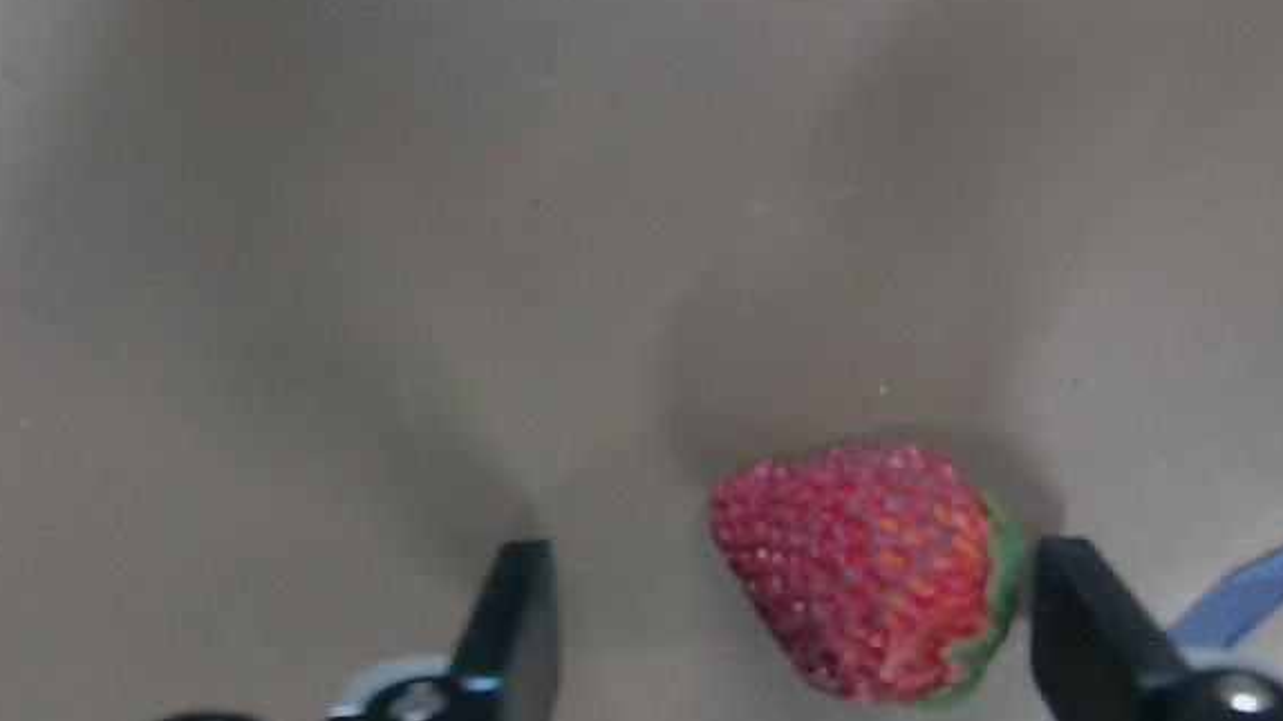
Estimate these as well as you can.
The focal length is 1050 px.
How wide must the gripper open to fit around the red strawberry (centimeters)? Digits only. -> 3.5
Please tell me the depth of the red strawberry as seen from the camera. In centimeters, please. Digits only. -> 12.2
